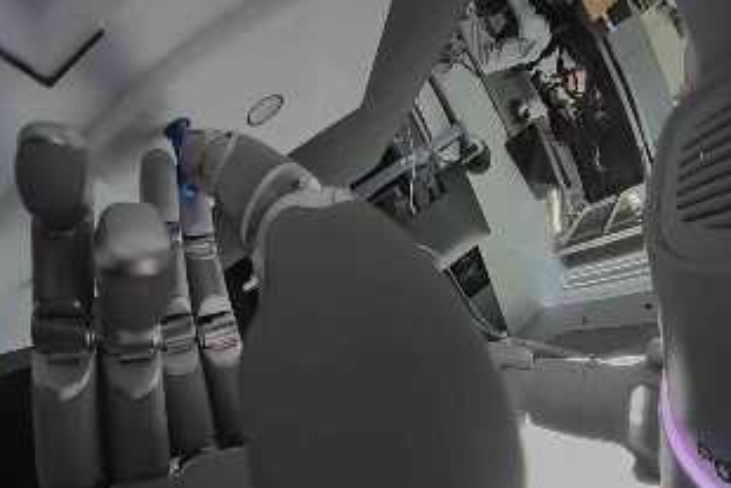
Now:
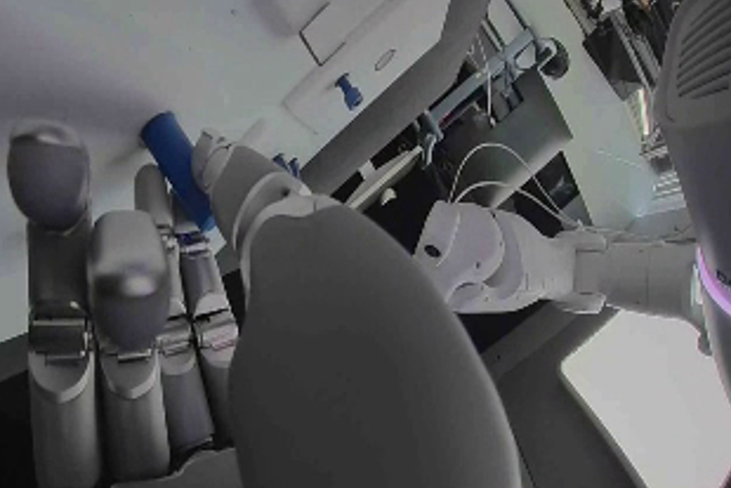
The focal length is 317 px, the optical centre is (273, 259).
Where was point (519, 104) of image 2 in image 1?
[441, 195]
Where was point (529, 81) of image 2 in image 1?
[452, 174]
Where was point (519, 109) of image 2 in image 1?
[440, 200]
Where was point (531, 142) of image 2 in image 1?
[450, 233]
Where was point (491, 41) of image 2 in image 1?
[419, 130]
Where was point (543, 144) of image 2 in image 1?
[461, 237]
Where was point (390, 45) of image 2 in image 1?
[273, 91]
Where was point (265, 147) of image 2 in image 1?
hidden
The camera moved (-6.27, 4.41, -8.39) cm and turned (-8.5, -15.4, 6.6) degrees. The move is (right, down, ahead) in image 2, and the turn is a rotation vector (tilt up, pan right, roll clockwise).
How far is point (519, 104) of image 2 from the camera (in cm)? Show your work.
In image 1: (441, 195)
Lens distortion: too large to triangulate
Estimated depth ≈ 117.3 cm
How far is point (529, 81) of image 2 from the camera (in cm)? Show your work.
In image 1: (452, 174)
Lens distortion: too large to triangulate
Estimated depth ≈ 114.2 cm
